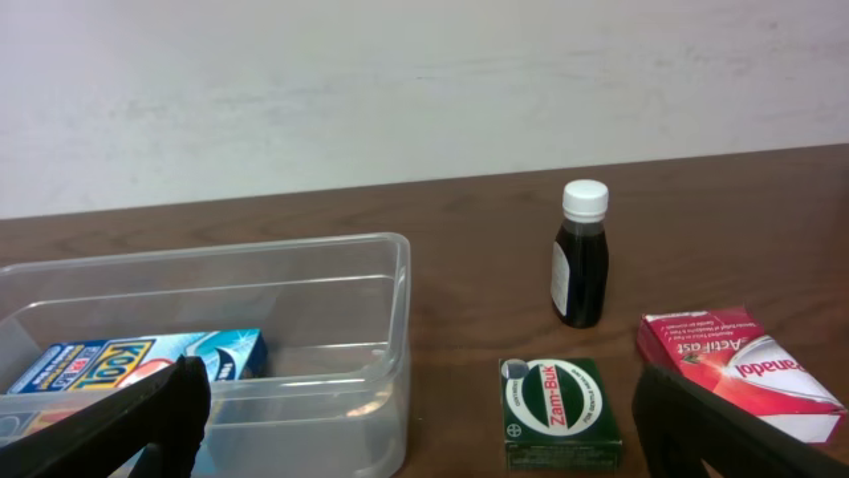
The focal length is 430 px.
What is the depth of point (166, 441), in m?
0.08
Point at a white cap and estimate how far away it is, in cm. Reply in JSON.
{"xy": [585, 191], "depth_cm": 28.9}
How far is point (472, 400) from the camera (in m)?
0.29
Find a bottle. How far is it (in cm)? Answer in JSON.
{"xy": [579, 263], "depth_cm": 31.0}
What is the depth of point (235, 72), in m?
0.53
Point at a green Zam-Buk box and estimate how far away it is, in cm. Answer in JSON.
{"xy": [561, 432], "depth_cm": 23.8}
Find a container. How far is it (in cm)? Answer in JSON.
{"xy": [305, 422], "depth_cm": 20.4}
